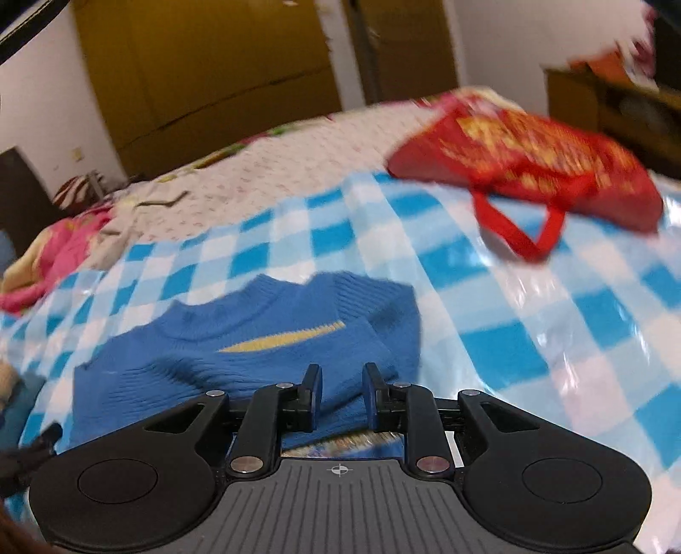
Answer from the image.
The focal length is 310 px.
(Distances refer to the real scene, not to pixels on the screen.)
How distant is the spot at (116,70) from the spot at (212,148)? roughly 40.1 in
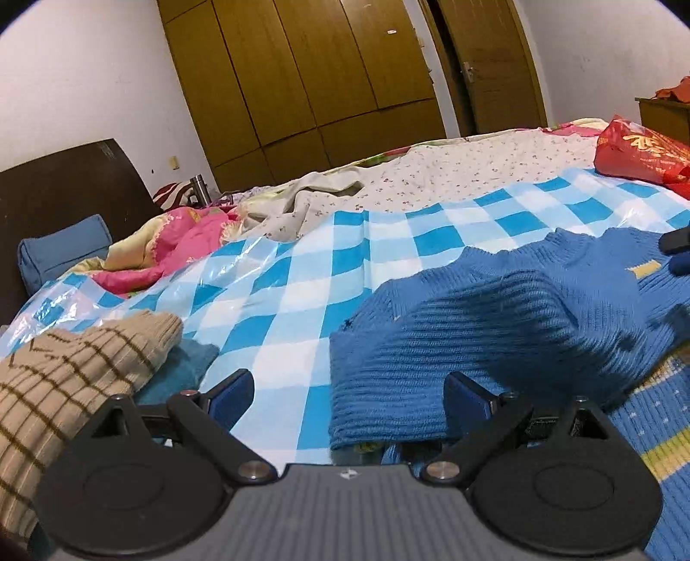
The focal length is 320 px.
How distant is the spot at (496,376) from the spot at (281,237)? roughly 17.0 in
